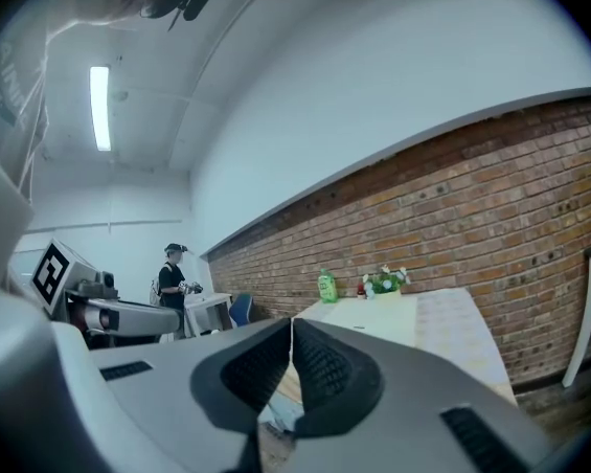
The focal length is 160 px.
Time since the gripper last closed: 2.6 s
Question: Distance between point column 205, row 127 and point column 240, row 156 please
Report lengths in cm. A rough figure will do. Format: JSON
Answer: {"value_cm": 123}

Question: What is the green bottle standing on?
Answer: The green bottle is standing on the table by the brick wall.

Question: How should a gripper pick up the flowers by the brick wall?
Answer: Gently, by the base, keeping them upright

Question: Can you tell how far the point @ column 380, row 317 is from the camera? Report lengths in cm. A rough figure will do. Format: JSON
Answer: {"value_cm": 45}

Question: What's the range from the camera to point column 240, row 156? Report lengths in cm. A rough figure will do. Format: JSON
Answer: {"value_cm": 135}

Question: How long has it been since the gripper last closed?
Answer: 2.6 s

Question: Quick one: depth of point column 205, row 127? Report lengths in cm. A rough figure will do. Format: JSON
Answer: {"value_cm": 183}

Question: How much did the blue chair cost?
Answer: The photo can't show what the chair cost.

